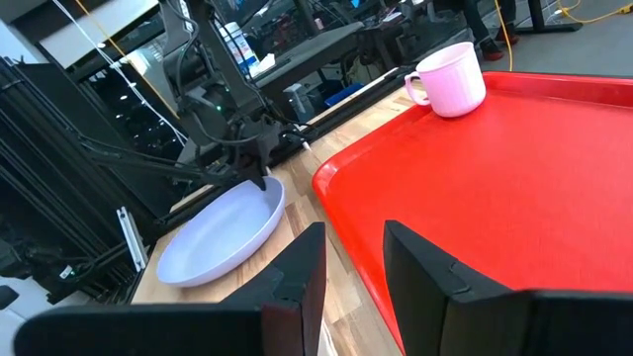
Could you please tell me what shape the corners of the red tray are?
Rounded

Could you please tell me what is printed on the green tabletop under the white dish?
The tabletop is light wood, not green.

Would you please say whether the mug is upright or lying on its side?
Upright

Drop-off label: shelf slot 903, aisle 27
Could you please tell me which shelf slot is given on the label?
Slot 903

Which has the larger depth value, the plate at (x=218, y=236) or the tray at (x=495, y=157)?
The plate

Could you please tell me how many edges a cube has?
Twelve

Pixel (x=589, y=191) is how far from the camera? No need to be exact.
282 millimeters

